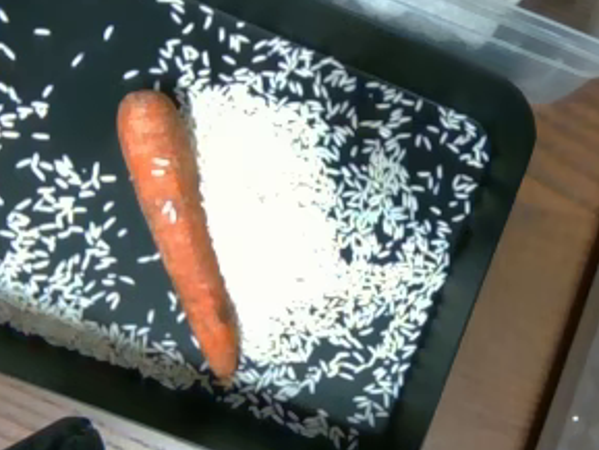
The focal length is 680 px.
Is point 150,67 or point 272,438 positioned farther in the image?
point 150,67

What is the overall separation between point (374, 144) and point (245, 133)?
0.060m

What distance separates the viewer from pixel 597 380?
1.006ft

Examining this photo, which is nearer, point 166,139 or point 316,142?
point 166,139

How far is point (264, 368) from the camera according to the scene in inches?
12.29

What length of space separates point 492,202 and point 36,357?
213mm

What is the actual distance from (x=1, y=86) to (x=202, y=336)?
0.146 metres

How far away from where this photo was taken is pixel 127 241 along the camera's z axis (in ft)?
1.047

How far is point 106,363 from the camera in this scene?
31.5 centimetres

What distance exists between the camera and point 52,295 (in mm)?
319

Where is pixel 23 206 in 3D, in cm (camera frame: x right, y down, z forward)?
(-12.0, -0.8, 32.3)

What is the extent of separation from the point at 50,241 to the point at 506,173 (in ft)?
0.685

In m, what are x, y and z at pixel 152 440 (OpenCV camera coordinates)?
(-0.063, 0.096, 0.315)

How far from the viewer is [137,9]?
0.328 meters

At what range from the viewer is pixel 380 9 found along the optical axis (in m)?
0.271

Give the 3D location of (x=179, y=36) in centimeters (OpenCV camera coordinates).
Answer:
(-5.4, -8.8, 32.7)

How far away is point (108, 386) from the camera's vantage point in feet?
1.008

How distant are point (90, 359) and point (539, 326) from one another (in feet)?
0.675

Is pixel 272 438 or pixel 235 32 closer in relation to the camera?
pixel 272 438

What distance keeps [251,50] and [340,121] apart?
5.4 centimetres

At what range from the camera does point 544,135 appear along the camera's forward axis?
0.319m
